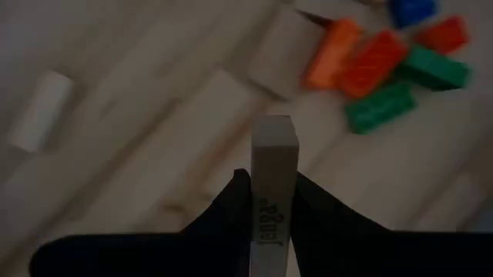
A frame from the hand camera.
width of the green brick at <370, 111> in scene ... 31 mm
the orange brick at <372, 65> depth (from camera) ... 237 mm
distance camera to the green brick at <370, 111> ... 242 mm
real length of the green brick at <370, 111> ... 65 mm
